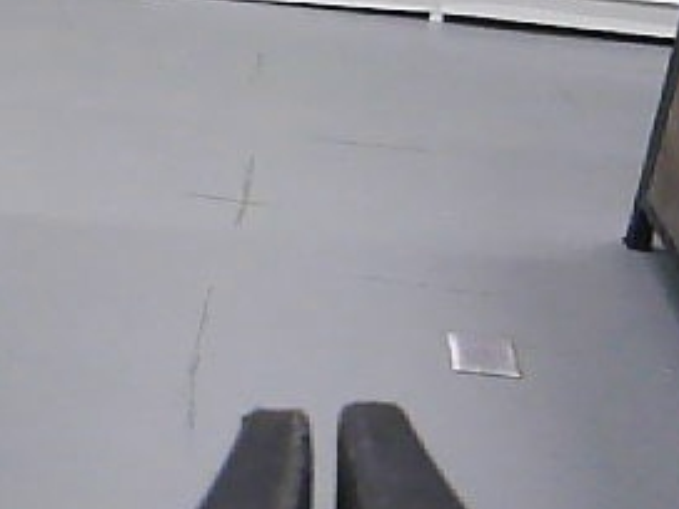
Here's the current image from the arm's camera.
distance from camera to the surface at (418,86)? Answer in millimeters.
3371 millimeters
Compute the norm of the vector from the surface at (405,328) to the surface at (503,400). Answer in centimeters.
24.7 centimeters
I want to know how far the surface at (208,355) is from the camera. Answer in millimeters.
2002 millimeters
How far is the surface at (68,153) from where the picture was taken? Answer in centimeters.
267.6 centimeters
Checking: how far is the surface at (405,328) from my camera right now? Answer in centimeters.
215.0 centimeters
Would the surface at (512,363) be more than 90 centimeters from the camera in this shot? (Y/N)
Y
